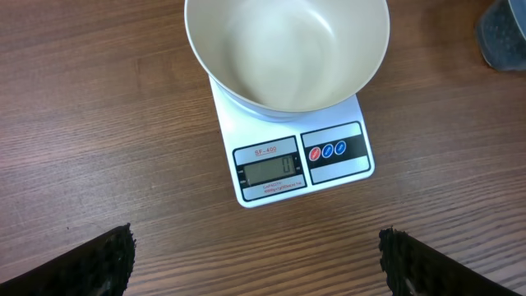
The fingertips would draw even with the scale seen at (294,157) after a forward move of 17.5 cm.
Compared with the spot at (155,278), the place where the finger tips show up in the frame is higher.
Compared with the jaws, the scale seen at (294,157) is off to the right.
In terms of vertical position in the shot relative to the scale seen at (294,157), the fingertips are further down.
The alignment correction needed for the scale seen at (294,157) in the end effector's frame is 3.3 cm right and 5.9 cm down.
